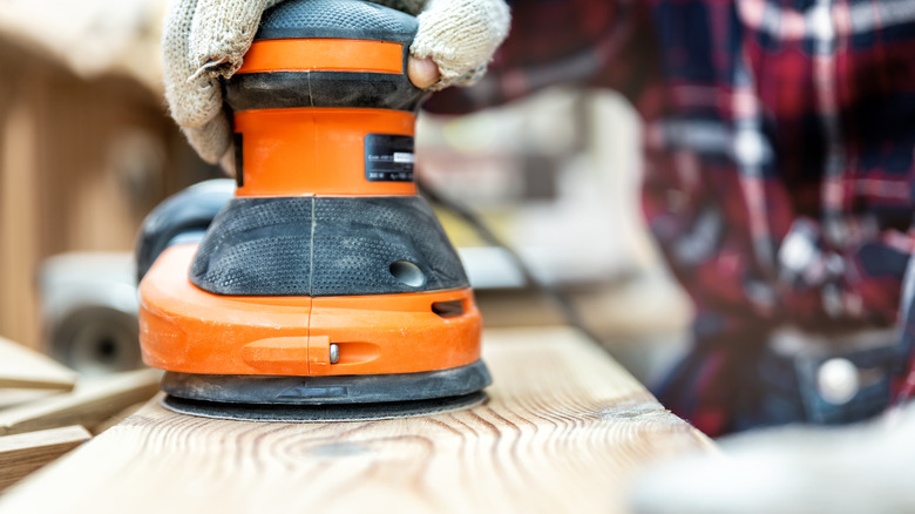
* **est. distance the sanding pad at (322, 410) to the black rubber housing at (326, 386) (metres):** 0.009
* **est. distance the surface at (854, 243) to the surface at (317, 211) (metres):** 0.349
* **est. distance the surface at (888, 249) to the surface at (246, 244) (metres):** 0.365
* **the sanding pad at (322, 410) z distance from camera (metres):** 0.480
* **nearer to lens (the surface at (246, 244) / the surface at (888, 249)):** surface at (246, 244)
* **the black rubber housing at (326, 386) distance from viewpoint (metres):** 0.478
